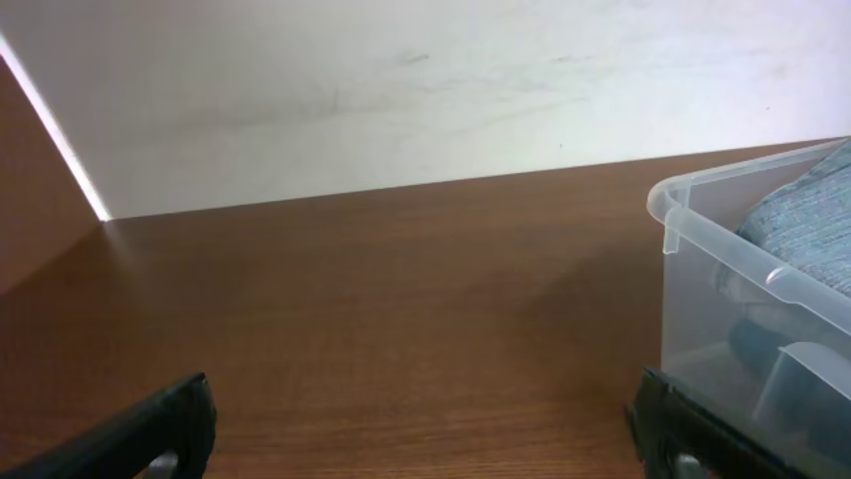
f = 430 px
Operator: Q: how far are the fingertips from the container at 745,285?
a) 9.4 cm b) 16.7 cm
Robot: b)
